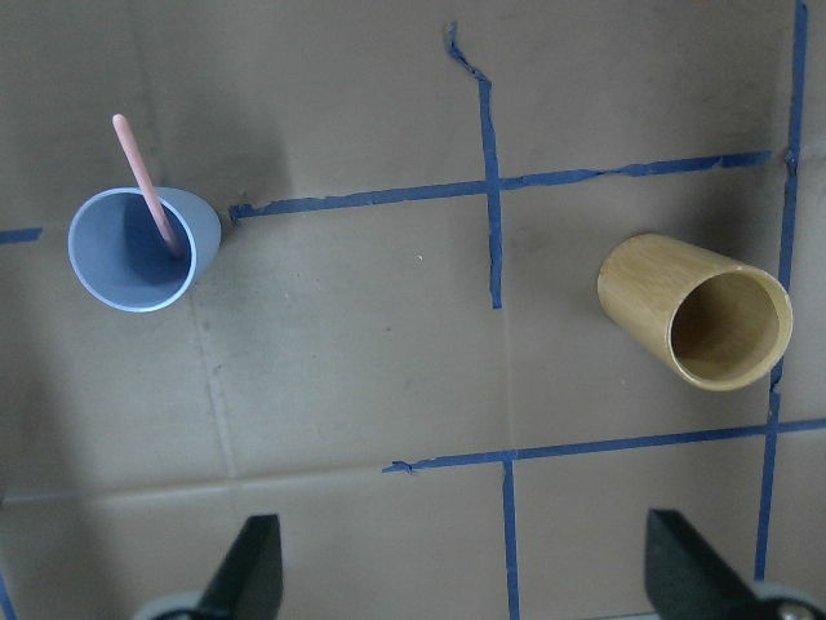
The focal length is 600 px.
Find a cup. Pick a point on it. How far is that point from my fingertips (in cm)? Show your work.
Where the fingertips would meet: at (461, 530), depth ≈ 16.0 cm
Cup: at (710, 313), depth ≈ 45.0 cm
Ahead = object depth - fingertip depth = 45.0 - 16.0 = 29.0 cm
Right of the fingertips ≈ 20.8 cm
Down from the fingertips ≈ -5.5 cm
Distance = √(ahead² + right² + down²) = √(29.0² + 20.8² + (-5.5)²) = 36.1 cm
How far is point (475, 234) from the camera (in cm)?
47.5
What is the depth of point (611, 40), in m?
0.438
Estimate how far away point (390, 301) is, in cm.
48.9
